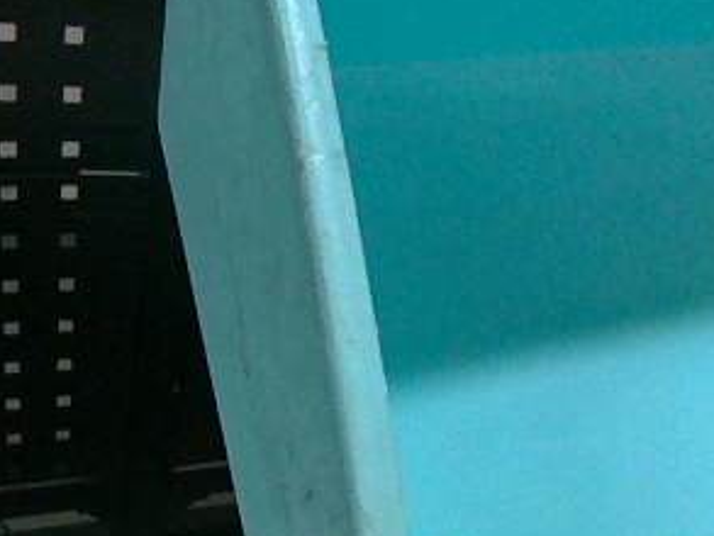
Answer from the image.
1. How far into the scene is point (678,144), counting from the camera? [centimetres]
20.5 centimetres
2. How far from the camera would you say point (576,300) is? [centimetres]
18.7 centimetres
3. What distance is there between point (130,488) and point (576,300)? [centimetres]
62.5 centimetres
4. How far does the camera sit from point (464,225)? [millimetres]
177 millimetres
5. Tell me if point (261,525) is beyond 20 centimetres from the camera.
no
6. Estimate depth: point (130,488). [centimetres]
74.9 centimetres
